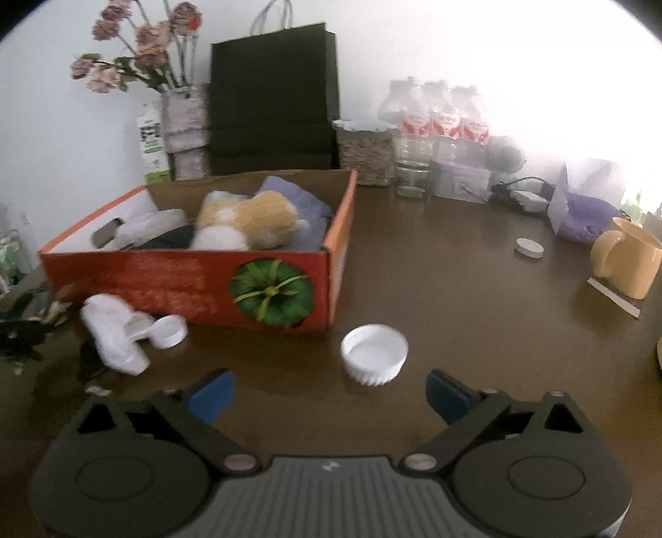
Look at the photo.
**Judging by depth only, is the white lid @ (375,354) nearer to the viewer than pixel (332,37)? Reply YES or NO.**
YES

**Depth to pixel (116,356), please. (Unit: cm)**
18.2 cm

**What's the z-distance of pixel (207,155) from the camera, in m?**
0.601 m

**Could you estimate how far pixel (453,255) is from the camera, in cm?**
33.0 cm

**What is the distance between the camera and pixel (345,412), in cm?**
17.3 cm

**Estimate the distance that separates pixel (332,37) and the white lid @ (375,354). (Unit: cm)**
58.9 cm

